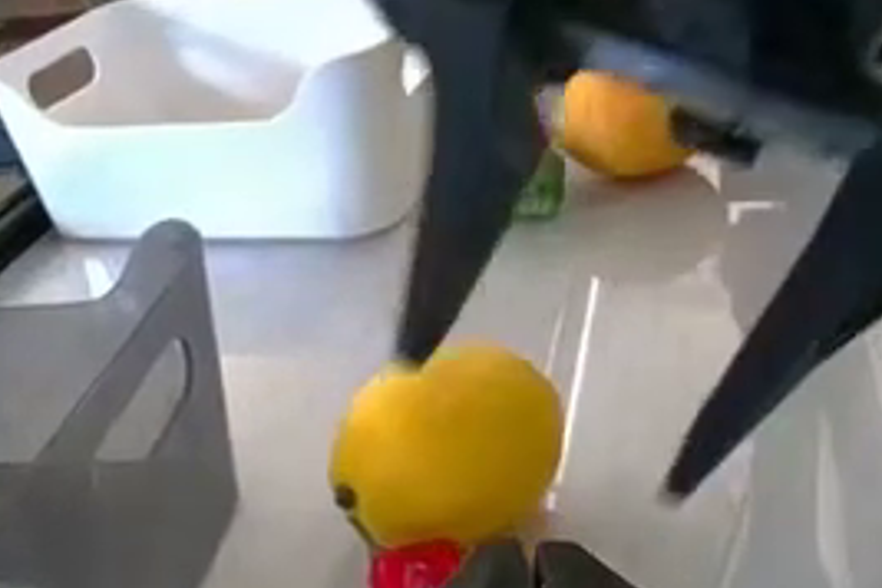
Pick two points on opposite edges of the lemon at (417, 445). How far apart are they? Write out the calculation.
Actual size ≈ 5.9 cm
Edges: (335, 445), (559, 445)
Apparent size = 559 - 335 = 224 px
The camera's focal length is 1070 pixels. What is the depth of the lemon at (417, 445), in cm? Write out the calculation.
Distance from the camera = focal length * actual size / apparent size = 1070 * 5.9 / 224 = 28.2 cm
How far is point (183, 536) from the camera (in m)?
0.283
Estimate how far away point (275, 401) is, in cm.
36.8
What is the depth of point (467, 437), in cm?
26.9
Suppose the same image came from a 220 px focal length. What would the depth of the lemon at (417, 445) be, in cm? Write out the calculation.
Distance from the camera = focal length * actual size / apparent size = 220 * 5.9 / 224 = 5.8 cm
